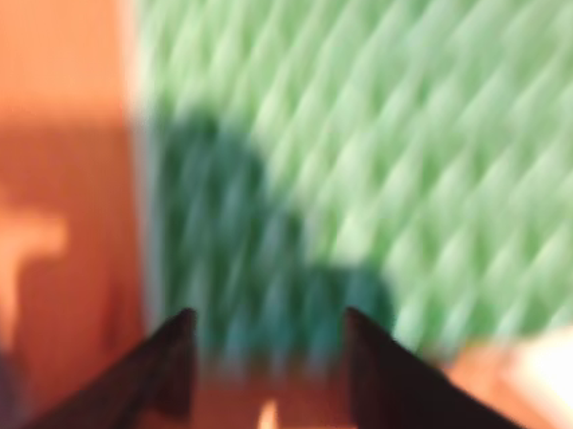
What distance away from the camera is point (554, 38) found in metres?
0.190

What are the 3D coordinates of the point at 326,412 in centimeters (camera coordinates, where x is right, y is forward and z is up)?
(1.4, 20.8, -6.7)

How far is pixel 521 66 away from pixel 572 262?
0.215 ft

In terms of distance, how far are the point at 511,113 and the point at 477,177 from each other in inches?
0.89

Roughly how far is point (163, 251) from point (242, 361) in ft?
0.148

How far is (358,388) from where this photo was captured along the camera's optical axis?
0.118 m

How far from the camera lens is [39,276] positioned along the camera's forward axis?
19.8 cm

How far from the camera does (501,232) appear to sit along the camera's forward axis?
0.665 ft

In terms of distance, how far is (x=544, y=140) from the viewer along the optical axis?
0.197m

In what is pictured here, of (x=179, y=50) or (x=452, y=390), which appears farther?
(x=179, y=50)

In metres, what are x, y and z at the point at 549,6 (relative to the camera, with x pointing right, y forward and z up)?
(0.080, 0.187, 0.063)

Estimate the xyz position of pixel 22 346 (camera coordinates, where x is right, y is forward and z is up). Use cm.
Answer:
(-8.6, 19.5, -4.3)

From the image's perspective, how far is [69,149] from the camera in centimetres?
20.1

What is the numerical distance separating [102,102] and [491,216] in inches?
5.31

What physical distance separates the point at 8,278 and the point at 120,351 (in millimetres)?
44

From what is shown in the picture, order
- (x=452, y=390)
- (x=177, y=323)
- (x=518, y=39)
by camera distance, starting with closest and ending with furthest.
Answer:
(x=452, y=390), (x=177, y=323), (x=518, y=39)

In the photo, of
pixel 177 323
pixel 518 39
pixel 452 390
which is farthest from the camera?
pixel 518 39

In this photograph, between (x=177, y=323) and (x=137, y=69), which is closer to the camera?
(x=177, y=323)

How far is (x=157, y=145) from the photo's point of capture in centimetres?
20.1

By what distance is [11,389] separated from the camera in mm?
194

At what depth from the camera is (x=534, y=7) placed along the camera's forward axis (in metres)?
0.188

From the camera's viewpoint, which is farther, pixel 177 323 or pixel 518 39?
pixel 518 39

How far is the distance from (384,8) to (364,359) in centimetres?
12.4
